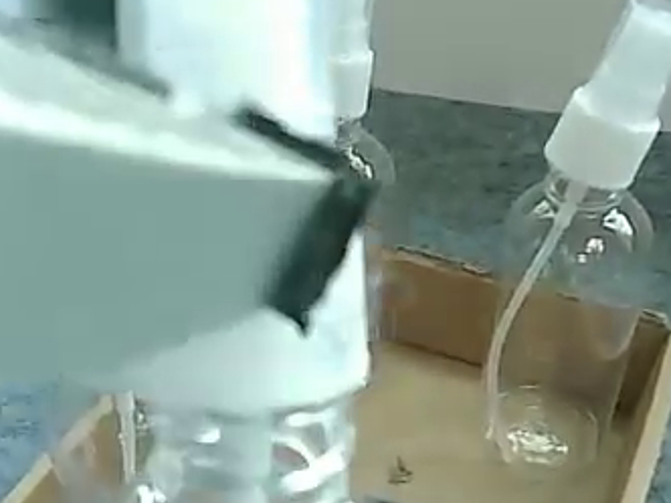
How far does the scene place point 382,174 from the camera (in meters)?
0.276

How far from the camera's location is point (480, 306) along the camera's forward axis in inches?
12.28

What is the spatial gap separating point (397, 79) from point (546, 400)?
24.5 cm

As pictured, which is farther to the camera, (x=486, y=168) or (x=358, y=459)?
(x=486, y=168)

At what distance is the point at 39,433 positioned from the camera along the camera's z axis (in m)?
0.307

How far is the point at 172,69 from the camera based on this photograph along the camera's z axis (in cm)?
7.6

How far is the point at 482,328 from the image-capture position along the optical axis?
1.036ft

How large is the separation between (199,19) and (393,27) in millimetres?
406

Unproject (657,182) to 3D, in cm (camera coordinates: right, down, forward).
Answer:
(14.0, -2.9, 41.4)

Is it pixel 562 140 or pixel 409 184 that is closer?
pixel 562 140

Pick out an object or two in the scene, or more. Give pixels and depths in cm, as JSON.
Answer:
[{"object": "cardboard box", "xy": [631, 461], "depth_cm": 25.3}]

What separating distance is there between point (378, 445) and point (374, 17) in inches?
9.70

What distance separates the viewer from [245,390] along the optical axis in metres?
0.082

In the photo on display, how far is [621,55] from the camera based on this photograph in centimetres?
21.7

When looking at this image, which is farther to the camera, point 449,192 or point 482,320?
point 449,192

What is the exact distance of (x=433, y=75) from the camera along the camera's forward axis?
47.4 cm

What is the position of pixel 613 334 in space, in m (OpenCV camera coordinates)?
(0.077, 0.023, 0.257)
